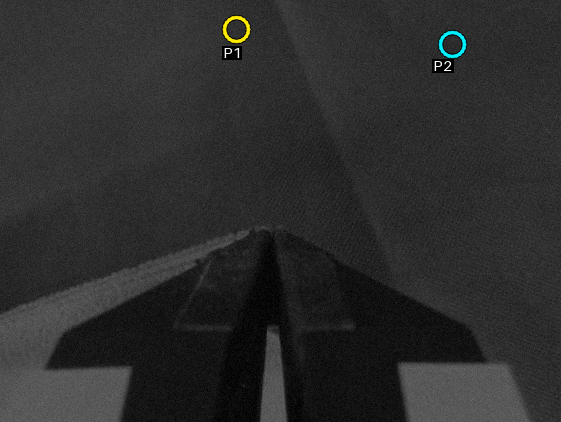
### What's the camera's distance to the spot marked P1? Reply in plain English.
About 26.0 centimetres.

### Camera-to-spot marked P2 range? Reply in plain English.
The camera is 26.2 centimetres from the spot marked P2.

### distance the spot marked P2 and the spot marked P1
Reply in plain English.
About 8.4 centimetres apart.

